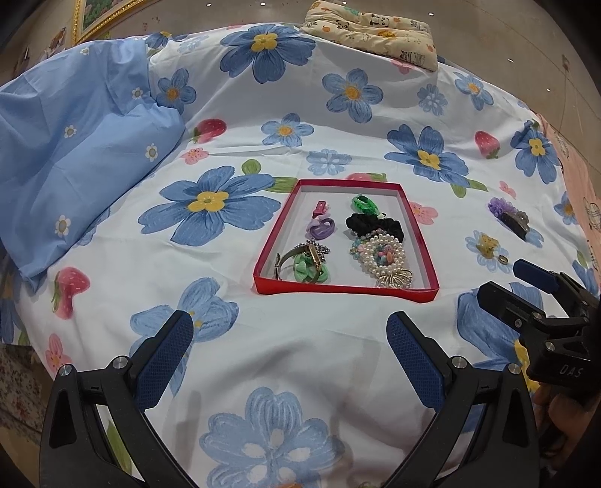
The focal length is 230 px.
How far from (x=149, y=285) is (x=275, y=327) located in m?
0.191

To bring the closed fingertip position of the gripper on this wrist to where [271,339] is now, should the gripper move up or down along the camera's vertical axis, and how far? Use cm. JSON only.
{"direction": "down", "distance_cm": 3.8}

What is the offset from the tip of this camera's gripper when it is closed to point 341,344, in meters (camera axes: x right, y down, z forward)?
(0.041, 0.043, 0.039)

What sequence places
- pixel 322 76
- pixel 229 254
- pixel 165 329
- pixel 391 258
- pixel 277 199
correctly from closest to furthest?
pixel 165 329, pixel 391 258, pixel 229 254, pixel 277 199, pixel 322 76

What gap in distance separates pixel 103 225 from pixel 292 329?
452mm

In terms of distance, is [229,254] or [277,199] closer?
[229,254]

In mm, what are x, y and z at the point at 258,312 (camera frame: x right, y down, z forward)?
(-27, 57, 195)

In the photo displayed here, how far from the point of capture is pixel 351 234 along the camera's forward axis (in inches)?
13.84

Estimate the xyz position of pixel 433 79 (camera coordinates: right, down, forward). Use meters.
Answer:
(0.458, -0.532, 0.482)

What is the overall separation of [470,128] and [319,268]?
0.750m

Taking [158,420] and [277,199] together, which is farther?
[277,199]

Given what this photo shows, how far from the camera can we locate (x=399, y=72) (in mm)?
487

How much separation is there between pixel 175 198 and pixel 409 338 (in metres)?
0.488

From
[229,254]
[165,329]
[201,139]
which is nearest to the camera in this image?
[165,329]

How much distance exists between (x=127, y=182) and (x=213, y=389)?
0.539 meters

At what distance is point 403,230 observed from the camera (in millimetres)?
346

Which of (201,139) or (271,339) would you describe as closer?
(271,339)

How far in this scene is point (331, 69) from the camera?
50.3 cm

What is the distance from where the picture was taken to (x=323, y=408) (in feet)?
0.474

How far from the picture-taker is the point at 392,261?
0.276 metres

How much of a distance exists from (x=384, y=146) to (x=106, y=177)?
737mm

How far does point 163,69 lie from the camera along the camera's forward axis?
52.1 centimetres

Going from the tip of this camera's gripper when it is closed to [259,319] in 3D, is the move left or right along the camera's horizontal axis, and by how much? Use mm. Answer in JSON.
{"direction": "left", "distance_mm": 25}

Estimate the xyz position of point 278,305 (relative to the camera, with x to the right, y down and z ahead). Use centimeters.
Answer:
(-1.0, 5.3, 20.6)

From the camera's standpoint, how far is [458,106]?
50.1cm

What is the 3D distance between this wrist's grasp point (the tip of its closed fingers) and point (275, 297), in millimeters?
91

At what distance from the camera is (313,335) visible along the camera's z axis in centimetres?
17.2
